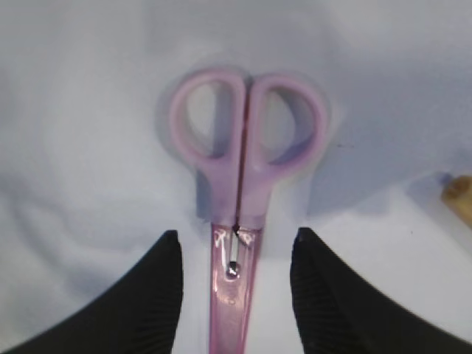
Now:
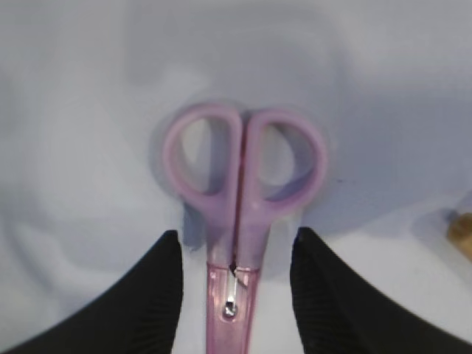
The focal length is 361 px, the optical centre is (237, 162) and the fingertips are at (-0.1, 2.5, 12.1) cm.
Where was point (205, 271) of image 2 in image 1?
[209, 240]
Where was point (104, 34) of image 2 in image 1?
out of view
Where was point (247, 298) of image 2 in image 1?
[249, 258]
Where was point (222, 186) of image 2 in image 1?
[226, 150]
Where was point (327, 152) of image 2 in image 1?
[327, 117]
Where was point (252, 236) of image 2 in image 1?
[255, 198]
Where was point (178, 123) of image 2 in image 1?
[183, 88]
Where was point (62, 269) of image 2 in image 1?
[69, 245]
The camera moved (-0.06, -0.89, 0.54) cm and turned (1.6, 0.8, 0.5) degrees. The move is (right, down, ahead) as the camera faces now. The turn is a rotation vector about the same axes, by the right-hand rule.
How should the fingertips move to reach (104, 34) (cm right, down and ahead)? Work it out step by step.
Same point in image 1: out of view, so can't triangulate
Estimated depth ≈ 11.4 cm
Right of the camera = (x − centre x) × depth / focal length = (104 − 237) × 11.4 / 361 = -4.2 cm
Down from the camera = (y − centre y) × depth / focal length = (34 − 162) × 11.4 / 361 = -4.0 cm
Offset = (right, down, depth) − fingertips = (-4.2, -4.0, 11.4) − (-0.1, 2.5, 12.1) = (-4.1, -6.5, -0.7) cm
Is that point where the fingertips would close? no
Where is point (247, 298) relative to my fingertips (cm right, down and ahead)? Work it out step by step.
Same point in image 1: (249, 258)
Lens distortion: small
With the camera's turn undone = (249, 258) rotated by (-1.6, -0.8, -0.5) degrees = (245, 269)
Disparity in y = 269 − 298 = -29 px
Pixels from centre = 269 − 162 = 107 px
Depth = (focal length × move down − pixels from centre × move ahead) / disparity = (361 × (-0.89) − 107 × 0.54) / (-29) = (-321.29 − 57.78) / (-29) = -379.07 / (-29) = 13.1 cm
Right of the camera = (x − centre x) × depth / focal length = (247 − 237) × 13.1 / 361 = 0.4 cm
Down from the camera = (y − centre y) × depth / focal length = (298 − 162) × 13.1 / 361 = 4.9 cm
Offset = (right, down, depth) − fingertips = (0.4, 4.9, 13.1) − (-0.1, 2.5, 12.1) = (0.5, 2.4, 1.0) cm
Is that point where the fingertips would close? no
